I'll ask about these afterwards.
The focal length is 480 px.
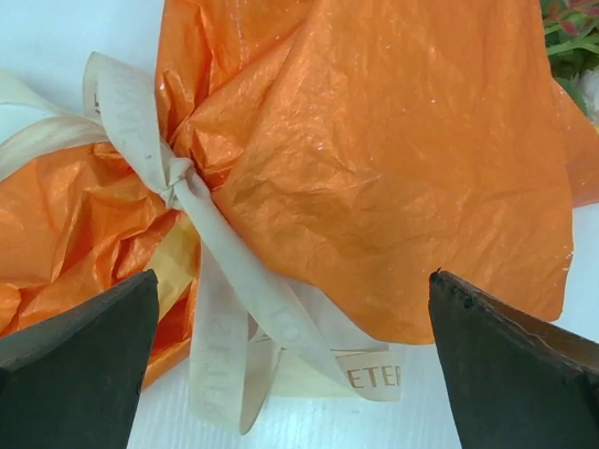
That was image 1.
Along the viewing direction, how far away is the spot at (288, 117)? 17.7 cm
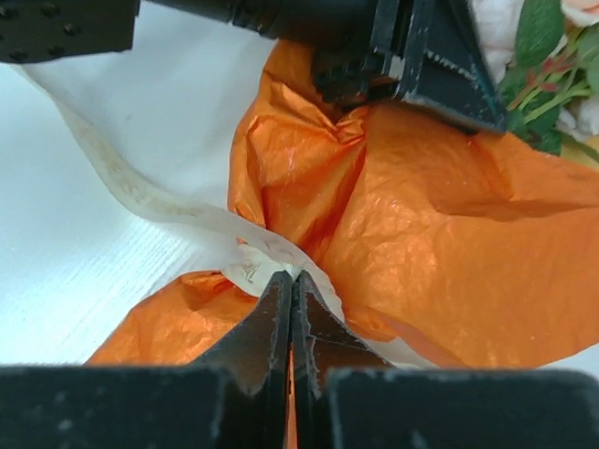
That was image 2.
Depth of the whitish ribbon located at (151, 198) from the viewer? 29.1 cm
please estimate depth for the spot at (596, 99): 29.3 cm
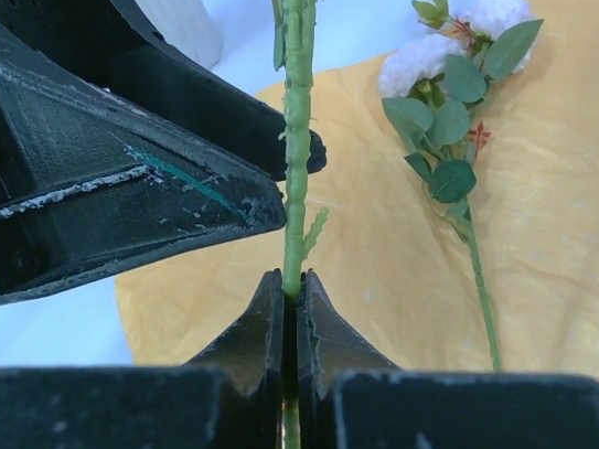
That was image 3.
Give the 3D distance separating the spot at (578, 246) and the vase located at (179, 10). 41.1 cm
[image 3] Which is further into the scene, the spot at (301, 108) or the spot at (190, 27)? The spot at (190, 27)
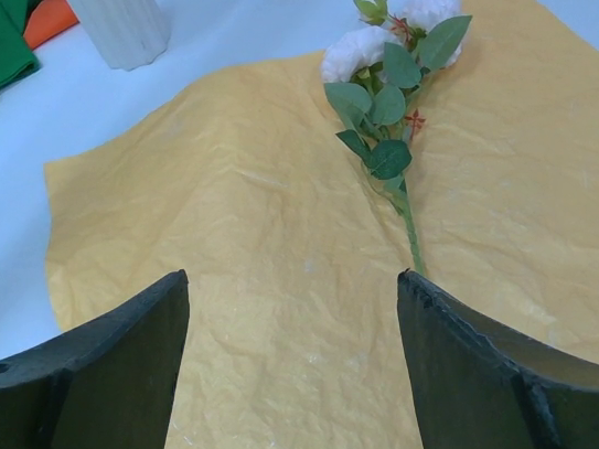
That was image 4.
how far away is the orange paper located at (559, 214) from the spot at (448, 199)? 8.0 cm
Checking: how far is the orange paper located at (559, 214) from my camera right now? 35.0 cm
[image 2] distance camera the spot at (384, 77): 22.4 cm
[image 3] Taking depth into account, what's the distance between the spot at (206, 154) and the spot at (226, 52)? 46.4 cm
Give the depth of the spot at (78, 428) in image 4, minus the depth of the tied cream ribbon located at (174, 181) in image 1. -12.2 cm
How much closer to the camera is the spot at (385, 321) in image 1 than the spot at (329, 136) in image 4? 23.4 cm
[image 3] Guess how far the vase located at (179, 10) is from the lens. 46.9 cm
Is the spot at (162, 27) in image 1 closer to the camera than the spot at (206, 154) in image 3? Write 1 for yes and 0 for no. 0
